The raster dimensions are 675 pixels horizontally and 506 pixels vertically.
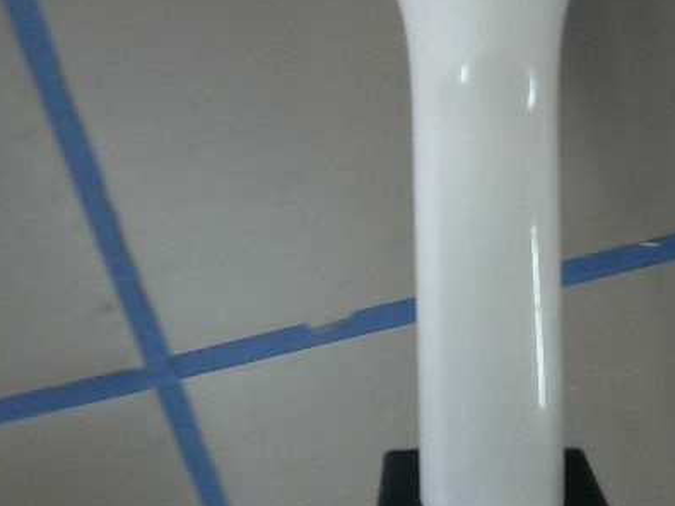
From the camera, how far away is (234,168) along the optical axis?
0.854 ft

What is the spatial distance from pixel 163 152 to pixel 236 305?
0.190 ft

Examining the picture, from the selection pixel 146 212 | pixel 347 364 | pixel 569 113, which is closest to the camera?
pixel 569 113

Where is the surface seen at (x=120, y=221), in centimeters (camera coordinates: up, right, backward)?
(1.1, -7.1, -27.0)

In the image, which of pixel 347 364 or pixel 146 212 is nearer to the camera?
pixel 146 212

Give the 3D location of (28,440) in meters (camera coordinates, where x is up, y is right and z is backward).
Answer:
(-0.068, -0.112, -0.305)

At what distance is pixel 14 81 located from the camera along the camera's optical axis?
252 millimetres

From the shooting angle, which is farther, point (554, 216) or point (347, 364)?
point (347, 364)

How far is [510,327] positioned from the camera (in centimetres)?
12.8

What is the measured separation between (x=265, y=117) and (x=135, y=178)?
0.05 m

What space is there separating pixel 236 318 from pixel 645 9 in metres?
0.17

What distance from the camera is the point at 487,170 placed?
4.91 inches

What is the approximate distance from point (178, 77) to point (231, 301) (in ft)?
0.26

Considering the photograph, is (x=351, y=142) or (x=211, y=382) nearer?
(x=351, y=142)

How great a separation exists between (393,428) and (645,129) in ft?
0.46

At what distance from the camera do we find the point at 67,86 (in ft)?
0.83

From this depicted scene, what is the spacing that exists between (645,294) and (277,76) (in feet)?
0.48

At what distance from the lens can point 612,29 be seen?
23.7 cm

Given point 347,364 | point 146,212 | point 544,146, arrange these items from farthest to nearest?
point 347,364 → point 146,212 → point 544,146

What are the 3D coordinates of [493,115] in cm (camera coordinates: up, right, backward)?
(2.2, 2.5, -12.4)

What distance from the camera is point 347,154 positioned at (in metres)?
0.26

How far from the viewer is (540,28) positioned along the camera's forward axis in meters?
0.12

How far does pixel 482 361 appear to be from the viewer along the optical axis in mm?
129
